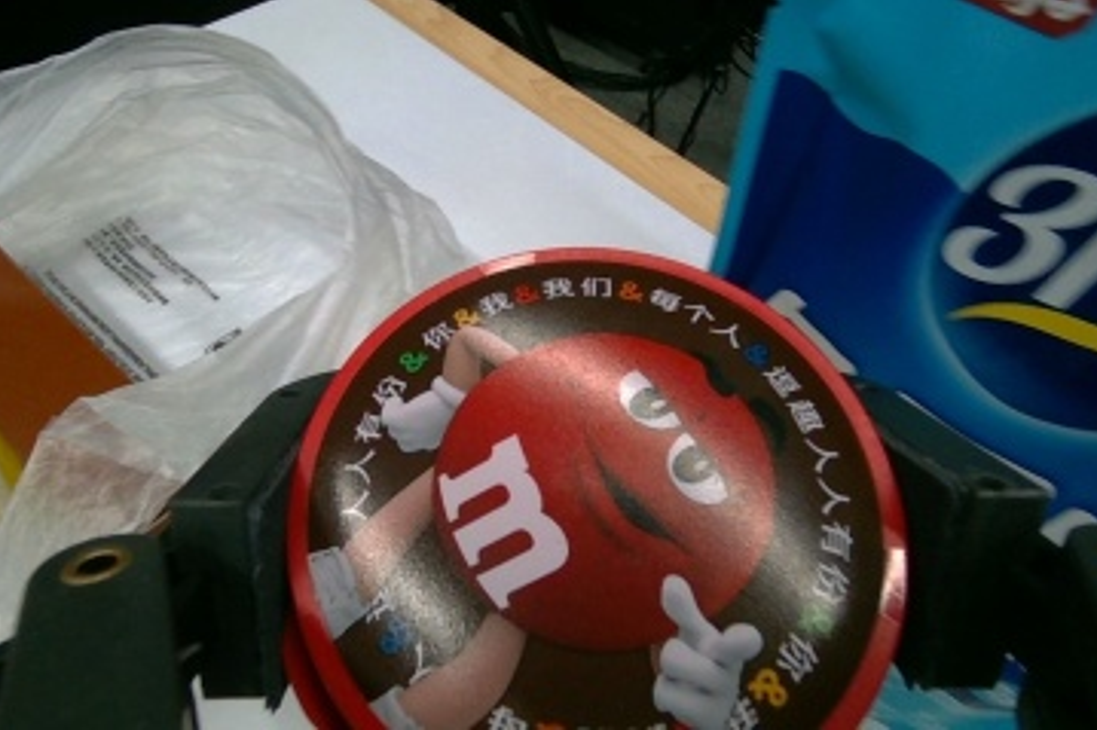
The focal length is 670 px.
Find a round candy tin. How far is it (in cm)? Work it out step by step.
Position in the image: (594, 520)
Edges: (295, 487), (894, 492)
Size in the image = √((894 - 295)² + (492 - 487)²) = 599 px
Physical size ≈ 6.6 cm
Depth = focal length · physical size / size in the image = 670 · 6.6 / 599 = 7.4 cm
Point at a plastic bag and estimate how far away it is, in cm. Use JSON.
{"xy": [157, 132], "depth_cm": 32.2}
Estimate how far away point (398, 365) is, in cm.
8.0
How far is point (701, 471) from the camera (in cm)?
7.3
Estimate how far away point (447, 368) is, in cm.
7.9
